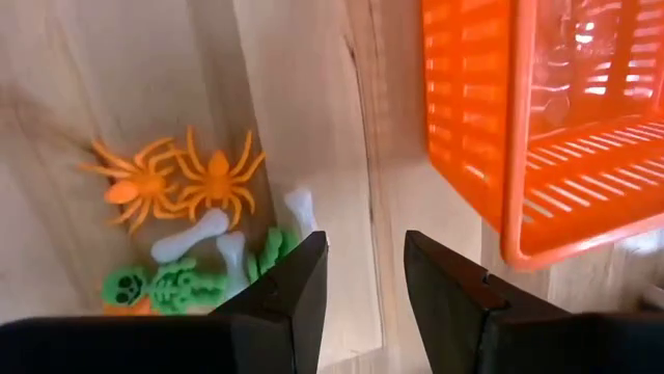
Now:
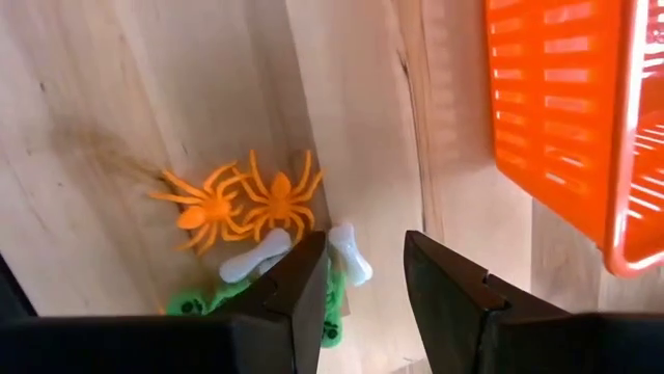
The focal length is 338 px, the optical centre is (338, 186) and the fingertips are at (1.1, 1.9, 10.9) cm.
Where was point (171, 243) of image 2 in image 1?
[101, 218]
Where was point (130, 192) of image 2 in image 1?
[55, 162]
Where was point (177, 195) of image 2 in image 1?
[107, 168]
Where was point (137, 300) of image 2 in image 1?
[64, 276]
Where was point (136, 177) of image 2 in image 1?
[61, 146]
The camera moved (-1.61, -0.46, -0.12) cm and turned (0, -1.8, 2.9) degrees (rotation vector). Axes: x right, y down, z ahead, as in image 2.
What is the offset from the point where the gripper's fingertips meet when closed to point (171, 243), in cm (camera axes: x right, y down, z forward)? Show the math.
Same point in image 1: (101, 218)
Lens distortion: small
Without the rotation = (101, 218) rotated by (0, 1.8, -2.9) degrees = (118, 229)
Disparity in x = 118 - 171 = -53 px
Pixels from centre = 118 - 338 = -220 px
Depth = (focal length * move right - pixels from centre * move ahead) / disparity = (338 * (-1.61) - (-220) * (-0.12)) / (-53) = (-544.18 - 26.4) / (-53) = -570.58 / (-53) = 10.8 cm
Right of the camera = (x - centre x) * depth / focal length = (171 - 338) * 10.8 / 338 = -5.3 cm
Down from the camera = (y - centre y) * depth / focal length = (243 - 186) * 10.8 / 338 = 1.8 cm
Offset = (right, down, depth) - fingertips = (-5.3, 1.8, 10.8) - (1.1, 1.9, 10.9) = (-6.4, -0.1, -0.1) cm
Between the fingers? no
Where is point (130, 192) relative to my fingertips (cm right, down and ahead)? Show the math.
Same point in image 1: (55, 162)
Lens distortion: small
Without the rotation = (55, 162) rotated by (0, 1.8, -2.9) degrees = (72, 176)
Disparity in x = 72 - 130 = -58 px
Pixels from centre = 72 - 338 = -266 px
Depth = (focal length * move right - pixels from centre * move ahead) / disparity = (338 * (-1.61) - (-266) * (-0.12)) / (-58) = (-544.18 - 31.92) / (-58) = -576.1 / (-58) = 9.9 cm
Right of the camera = (x - centre x) * depth / focal length = (130 - 338) * 9.9 / 338 = -6.1 cm
Down from the camera = (y - centre y) * depth / focal length = (192 - 186) * 9.9 / 338 = 0.2 cm
Offset = (right, down, depth) - fingertips = (-6.1, 0.2, 9.9) - (1.1, 1.9, 10.9) = (-7.2, -1.7, -1.0) cm
Between the fingers? no
